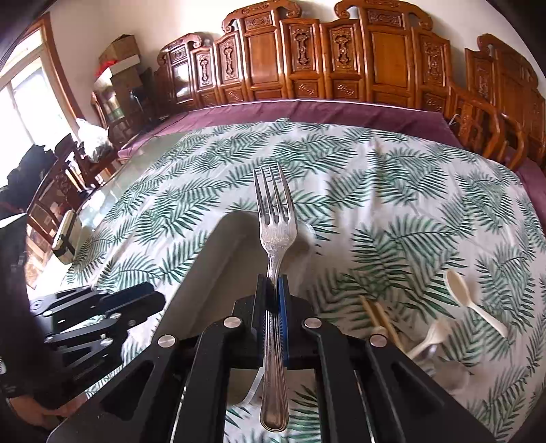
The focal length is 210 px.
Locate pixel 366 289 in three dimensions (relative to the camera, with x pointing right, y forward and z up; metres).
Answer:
(0.110, 0.220, -0.069)

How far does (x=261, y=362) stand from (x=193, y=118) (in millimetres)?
1415

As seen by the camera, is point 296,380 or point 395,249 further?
point 395,249

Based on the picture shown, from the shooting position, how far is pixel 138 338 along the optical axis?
8.92 inches

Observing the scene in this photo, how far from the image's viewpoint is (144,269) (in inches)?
11.98

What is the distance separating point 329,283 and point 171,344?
0.665 ft

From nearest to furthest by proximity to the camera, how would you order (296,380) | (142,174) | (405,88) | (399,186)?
(296,380), (399,186), (142,174), (405,88)

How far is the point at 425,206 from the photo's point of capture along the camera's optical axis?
0.892ft

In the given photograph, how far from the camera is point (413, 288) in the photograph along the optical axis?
20.5 cm

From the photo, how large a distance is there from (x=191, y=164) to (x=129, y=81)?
1617mm

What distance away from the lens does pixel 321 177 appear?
0.354 metres

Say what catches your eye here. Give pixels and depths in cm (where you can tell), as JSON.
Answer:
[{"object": "metal fork", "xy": [274, 231], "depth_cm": 14.0}, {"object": "tray", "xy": [218, 245], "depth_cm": 26.0}, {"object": "white spoon", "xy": [468, 301]}]

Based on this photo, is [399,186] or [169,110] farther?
[169,110]

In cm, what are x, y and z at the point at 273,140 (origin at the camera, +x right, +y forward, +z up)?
(0.3, 47.6, 21.6)

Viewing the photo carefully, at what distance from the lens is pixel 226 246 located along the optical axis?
10.72 inches

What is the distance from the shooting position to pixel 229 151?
19.10 inches

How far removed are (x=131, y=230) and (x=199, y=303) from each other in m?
0.260

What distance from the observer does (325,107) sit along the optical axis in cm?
83.5
